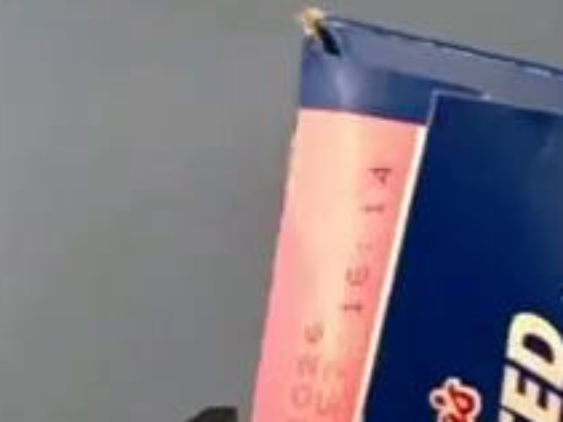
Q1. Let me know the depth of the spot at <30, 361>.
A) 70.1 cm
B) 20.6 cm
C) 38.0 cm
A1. B

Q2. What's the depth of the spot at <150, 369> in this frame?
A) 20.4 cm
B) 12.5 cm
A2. A

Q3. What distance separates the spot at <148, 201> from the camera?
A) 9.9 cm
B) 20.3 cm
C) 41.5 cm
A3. B

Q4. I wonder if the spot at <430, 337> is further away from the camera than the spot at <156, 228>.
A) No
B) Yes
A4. A

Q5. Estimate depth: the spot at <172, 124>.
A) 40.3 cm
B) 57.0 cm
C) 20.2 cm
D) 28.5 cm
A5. C

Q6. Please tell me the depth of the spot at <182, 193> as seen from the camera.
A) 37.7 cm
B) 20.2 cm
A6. B

